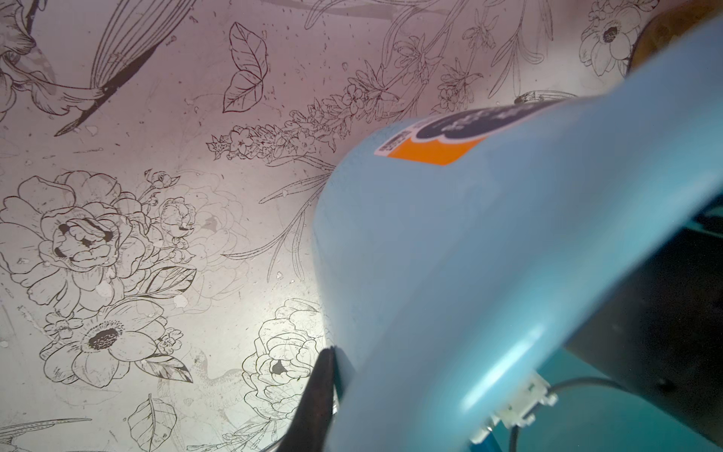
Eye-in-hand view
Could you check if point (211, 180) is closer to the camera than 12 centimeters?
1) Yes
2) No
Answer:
2) No
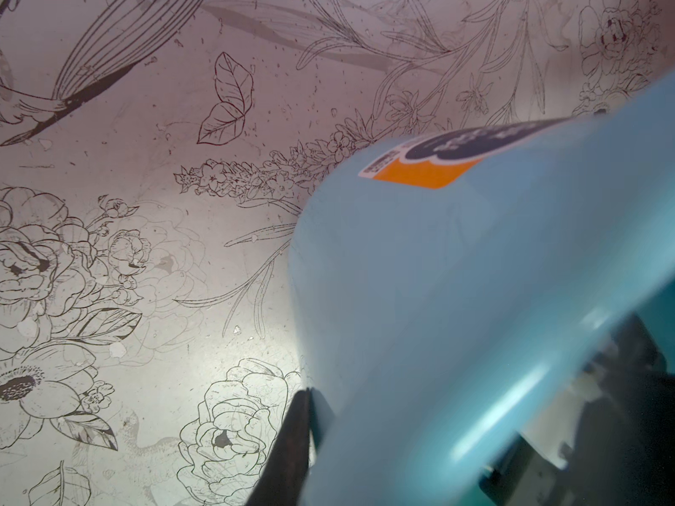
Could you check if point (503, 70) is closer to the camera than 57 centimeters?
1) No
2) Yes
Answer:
2) Yes
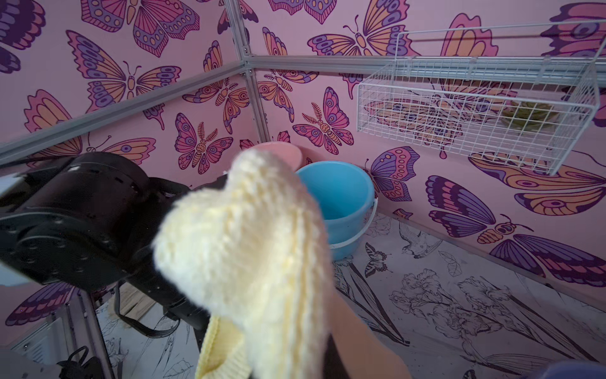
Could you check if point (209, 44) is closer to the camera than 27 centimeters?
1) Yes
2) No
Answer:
2) No
